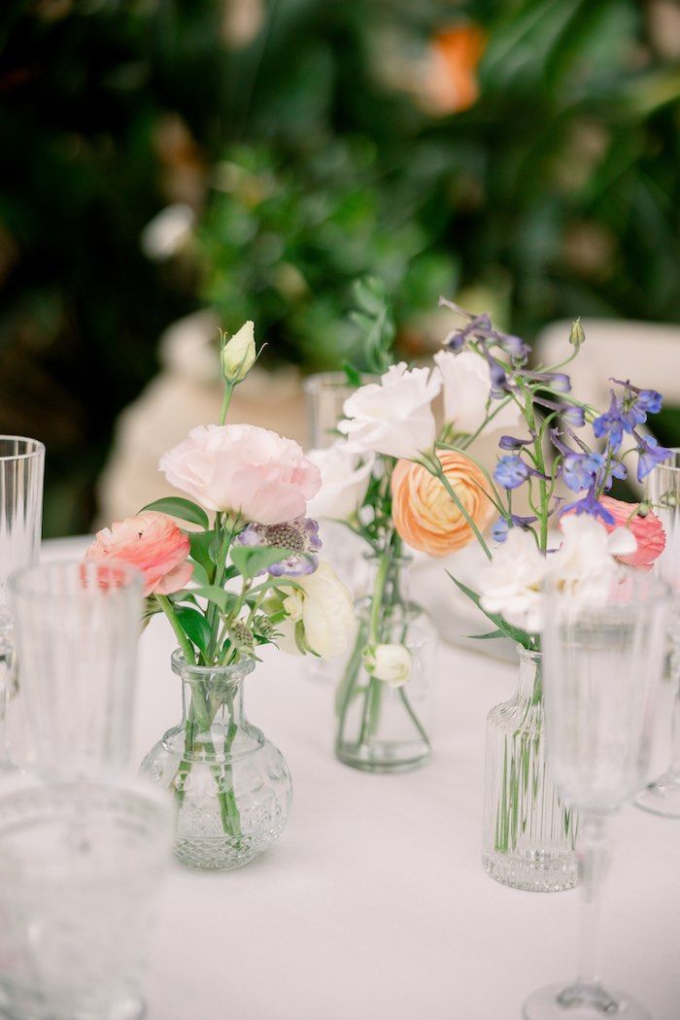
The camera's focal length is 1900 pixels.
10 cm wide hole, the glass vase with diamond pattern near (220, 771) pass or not Yes
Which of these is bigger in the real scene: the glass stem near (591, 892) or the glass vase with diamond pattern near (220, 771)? The glass vase with diamond pattern
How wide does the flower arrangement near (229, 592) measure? 13 cm
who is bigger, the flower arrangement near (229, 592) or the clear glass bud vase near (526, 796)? The flower arrangement
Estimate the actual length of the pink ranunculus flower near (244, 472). 8 cm
